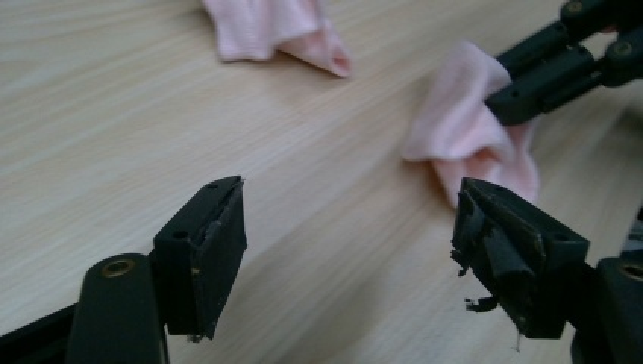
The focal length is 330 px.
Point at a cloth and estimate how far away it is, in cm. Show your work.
Location: (261, 26)
Endpoints: (219, 38), (338, 38)
Size in the image = 338 - 219 = 119 px
True size ~ 6.1 cm
Depth = focal length * true size / size in the image = 330 * 6.1 / 119 = 16.9 cm
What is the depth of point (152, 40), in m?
0.168
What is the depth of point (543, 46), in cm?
14.5
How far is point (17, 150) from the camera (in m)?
0.124
